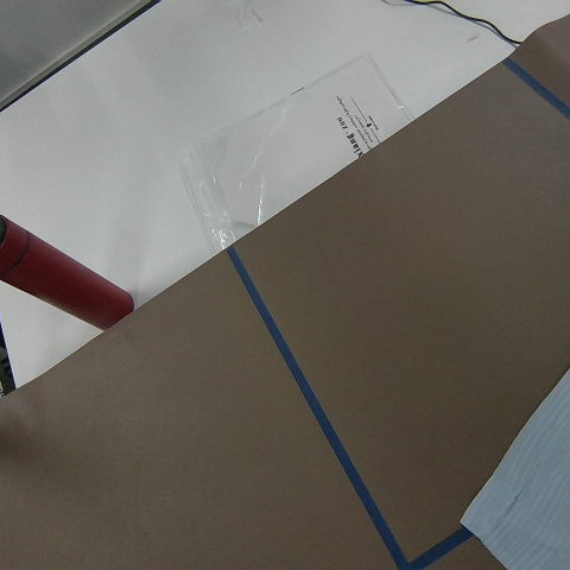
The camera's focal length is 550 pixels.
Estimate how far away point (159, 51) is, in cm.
102.2
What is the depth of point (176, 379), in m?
0.609
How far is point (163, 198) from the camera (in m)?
0.867
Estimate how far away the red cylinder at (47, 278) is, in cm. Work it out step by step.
Actual size ≈ 6.0 cm
Opposite edges: (38, 297), (60, 252)
Apparent size = √((60 − 38)² + (297 − 252)²) = 50 px
Distance from the camera = focal length × actual size ÷ apparent size = 550 × 6.0 ÷ 50 = 66.0 cm
